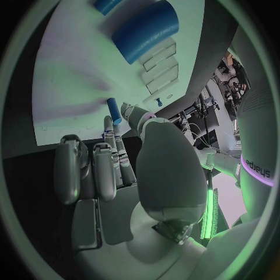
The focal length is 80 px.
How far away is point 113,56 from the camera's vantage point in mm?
75

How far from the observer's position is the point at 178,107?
0.468 m

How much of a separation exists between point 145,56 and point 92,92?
0.308ft

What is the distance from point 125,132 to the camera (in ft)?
1.377

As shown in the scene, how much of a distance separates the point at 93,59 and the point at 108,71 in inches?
1.10

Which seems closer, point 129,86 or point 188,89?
point 129,86

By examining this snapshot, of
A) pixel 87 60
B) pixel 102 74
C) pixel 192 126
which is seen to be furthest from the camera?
pixel 192 126

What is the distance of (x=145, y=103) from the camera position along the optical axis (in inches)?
8.61

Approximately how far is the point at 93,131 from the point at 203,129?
5.533 ft

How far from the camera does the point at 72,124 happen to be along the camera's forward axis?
0.469 ft

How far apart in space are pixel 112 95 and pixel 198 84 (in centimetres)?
36.1

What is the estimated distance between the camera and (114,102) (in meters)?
0.131

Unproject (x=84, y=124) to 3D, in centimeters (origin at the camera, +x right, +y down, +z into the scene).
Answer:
(-13.4, -3.1, 17.0)

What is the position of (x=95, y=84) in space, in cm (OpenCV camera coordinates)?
(-6.4, -6.7, 9.9)

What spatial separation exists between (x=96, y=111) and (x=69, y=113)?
0.060 m

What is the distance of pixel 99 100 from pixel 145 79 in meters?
0.090

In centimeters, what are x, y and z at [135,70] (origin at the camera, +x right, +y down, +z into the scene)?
(-0.4, -9.2, 11.0)

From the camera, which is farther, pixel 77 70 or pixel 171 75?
pixel 171 75

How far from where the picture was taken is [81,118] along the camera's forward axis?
0.474 ft

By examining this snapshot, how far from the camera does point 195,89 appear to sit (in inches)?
11.58

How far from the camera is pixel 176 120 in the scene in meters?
1.592

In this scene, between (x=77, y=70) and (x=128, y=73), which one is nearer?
(x=77, y=70)

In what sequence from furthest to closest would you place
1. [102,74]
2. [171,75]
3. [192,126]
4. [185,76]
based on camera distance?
[192,126], [185,76], [171,75], [102,74]
